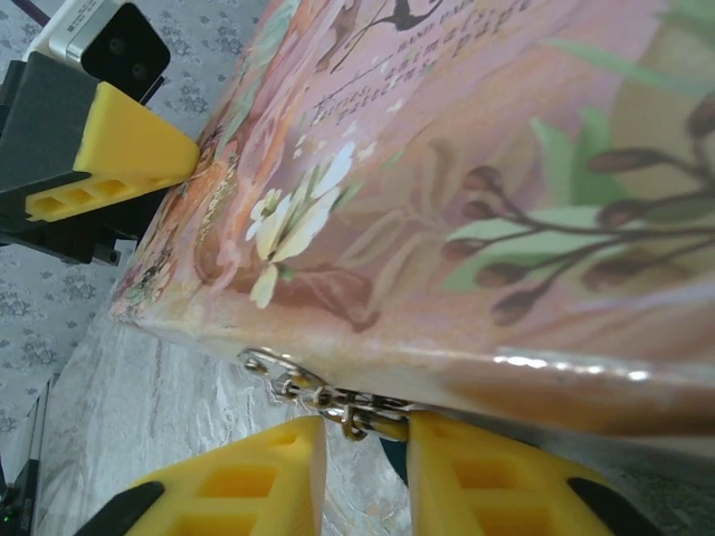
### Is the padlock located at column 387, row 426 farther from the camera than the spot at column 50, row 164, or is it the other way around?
spot at column 50, row 164

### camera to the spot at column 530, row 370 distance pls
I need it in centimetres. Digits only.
3.9

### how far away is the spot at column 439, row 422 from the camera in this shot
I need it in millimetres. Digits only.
83

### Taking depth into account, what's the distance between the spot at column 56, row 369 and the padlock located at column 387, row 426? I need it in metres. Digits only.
0.772

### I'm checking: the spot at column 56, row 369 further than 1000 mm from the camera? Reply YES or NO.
NO

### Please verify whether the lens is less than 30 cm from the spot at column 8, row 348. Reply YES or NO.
NO

